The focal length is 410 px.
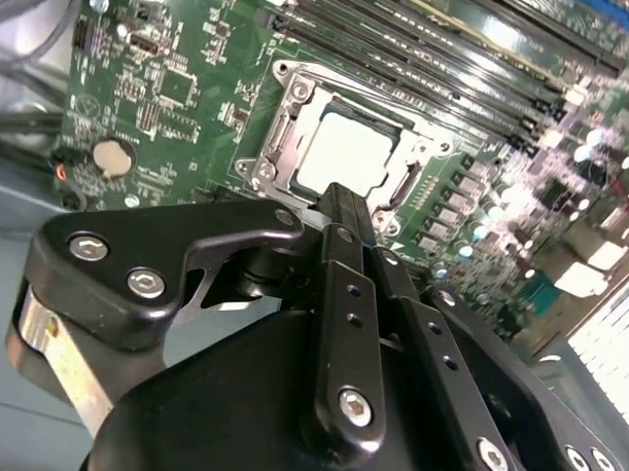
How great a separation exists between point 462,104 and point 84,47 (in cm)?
18.7

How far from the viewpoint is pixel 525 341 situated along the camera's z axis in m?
0.256

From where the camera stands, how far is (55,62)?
211mm

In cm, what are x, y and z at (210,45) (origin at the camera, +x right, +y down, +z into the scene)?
(-5.0, -9.1, 19.4)

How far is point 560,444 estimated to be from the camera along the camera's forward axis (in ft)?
0.254

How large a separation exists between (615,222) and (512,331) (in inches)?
3.42

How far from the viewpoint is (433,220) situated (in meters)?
0.238

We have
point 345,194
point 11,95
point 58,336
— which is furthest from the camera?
point 11,95

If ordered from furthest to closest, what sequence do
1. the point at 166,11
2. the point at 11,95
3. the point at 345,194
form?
the point at 11,95, the point at 166,11, the point at 345,194

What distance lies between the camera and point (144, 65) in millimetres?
199

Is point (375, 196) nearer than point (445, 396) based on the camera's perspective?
No

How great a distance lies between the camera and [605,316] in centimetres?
22.3

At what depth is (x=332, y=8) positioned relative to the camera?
18.3 centimetres

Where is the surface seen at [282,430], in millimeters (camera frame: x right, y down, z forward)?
(-5, 30, 62)

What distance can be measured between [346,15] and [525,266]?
17.7 cm

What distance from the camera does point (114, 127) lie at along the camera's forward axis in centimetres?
21.4

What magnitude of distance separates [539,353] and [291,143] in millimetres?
199

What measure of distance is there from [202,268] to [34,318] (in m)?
0.033

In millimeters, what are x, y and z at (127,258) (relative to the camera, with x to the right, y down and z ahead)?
(-34, 4, 74)

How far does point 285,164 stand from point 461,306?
12.8 cm

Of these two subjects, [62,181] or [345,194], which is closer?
[345,194]

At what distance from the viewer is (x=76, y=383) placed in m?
0.068

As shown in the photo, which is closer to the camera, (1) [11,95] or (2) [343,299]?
(2) [343,299]
